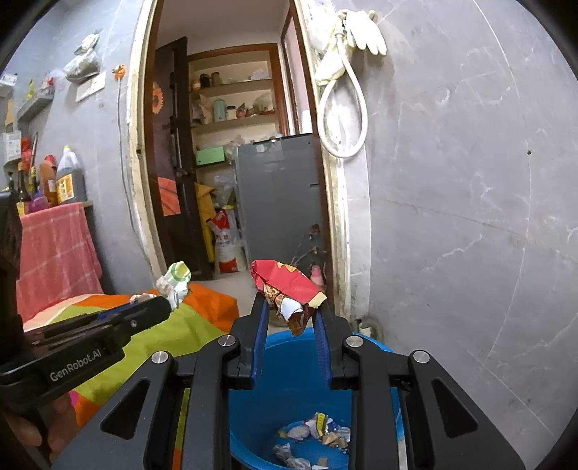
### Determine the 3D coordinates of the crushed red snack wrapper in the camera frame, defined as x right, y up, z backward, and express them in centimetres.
(-0.1, -2.4, -11.1)

